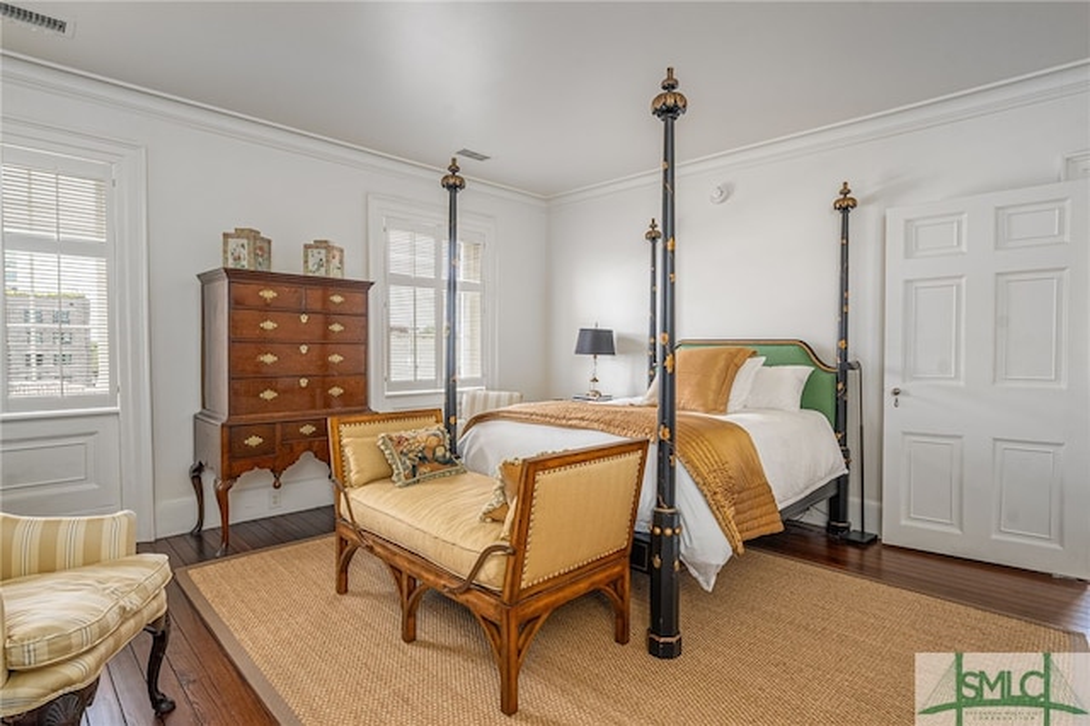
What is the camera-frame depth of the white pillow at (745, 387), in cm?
389.5
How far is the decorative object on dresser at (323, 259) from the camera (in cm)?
410.2
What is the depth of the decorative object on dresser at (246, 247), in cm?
371.5
